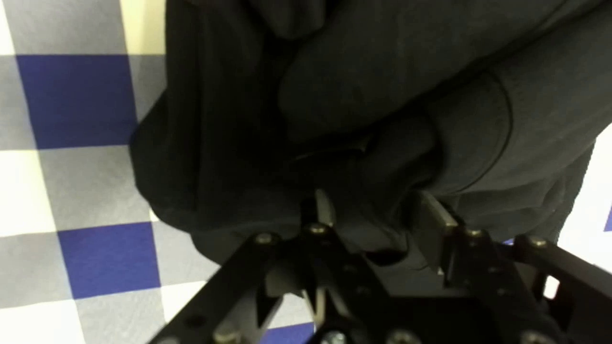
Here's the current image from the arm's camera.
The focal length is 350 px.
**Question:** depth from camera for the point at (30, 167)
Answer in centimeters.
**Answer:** 15.7

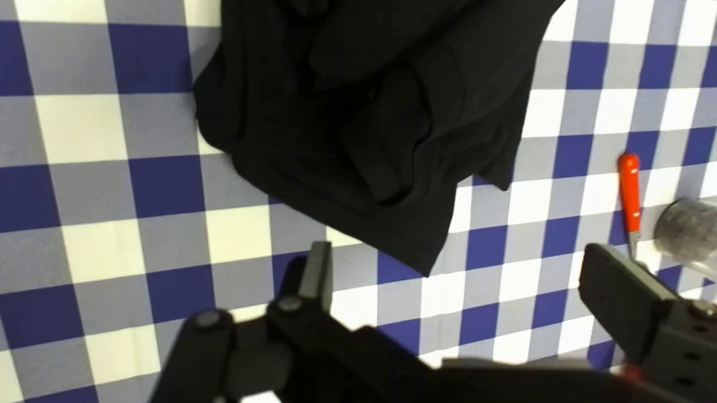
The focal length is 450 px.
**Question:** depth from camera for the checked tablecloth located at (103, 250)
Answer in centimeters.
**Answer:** 29.9

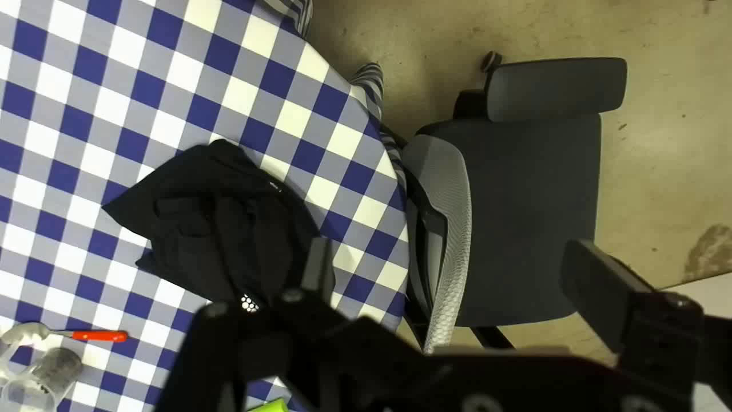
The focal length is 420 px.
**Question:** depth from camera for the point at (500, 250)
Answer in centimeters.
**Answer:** 91.9

